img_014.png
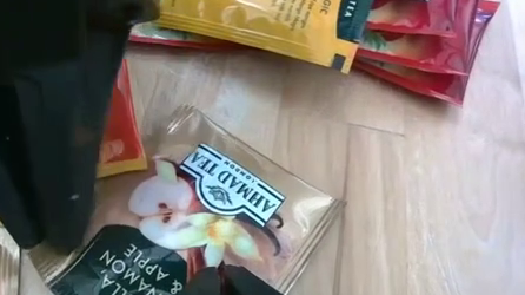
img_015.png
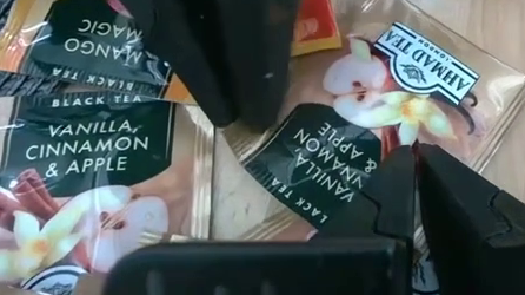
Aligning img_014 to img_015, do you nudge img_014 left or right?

right

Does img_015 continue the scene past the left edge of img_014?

yes

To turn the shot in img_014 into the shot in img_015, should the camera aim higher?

no

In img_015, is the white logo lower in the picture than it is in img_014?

no

